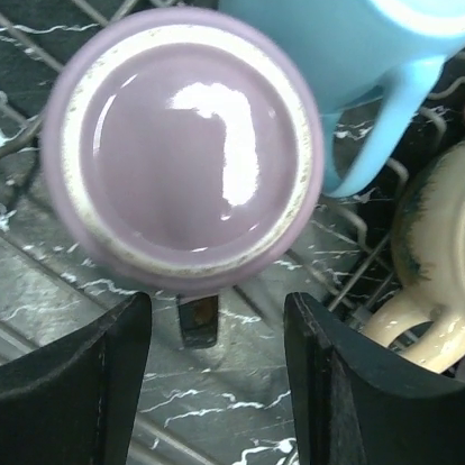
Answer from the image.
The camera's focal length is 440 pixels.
Do you know how far the fingertips are from the lilac cup at (x=180, y=145)? Measure in cm. Leave out the unit. 5.3
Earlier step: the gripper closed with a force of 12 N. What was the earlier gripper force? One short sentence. The gripper closed with a force of 12 N.
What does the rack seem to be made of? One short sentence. It seems to be made of metal wire.
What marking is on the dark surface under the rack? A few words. White, marble-like veins
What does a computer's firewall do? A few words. Filters network traffic
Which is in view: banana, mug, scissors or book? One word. Mug
